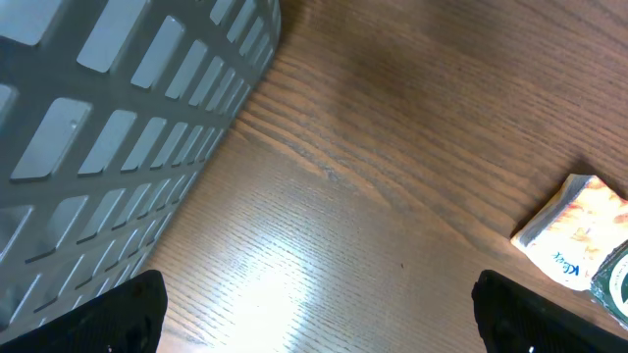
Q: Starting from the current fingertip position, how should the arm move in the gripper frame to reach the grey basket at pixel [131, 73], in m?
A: left 0.066 m, up 0.056 m, forward 0.049 m
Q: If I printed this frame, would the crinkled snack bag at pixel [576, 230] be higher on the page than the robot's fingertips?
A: yes
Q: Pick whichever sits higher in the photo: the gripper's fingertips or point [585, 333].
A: the gripper's fingertips
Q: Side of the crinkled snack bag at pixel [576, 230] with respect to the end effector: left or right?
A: right
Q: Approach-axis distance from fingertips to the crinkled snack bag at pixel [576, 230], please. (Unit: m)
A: 0.121 m
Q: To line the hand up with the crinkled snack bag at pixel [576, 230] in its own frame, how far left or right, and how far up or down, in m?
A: right 0.193 m, down 0.066 m
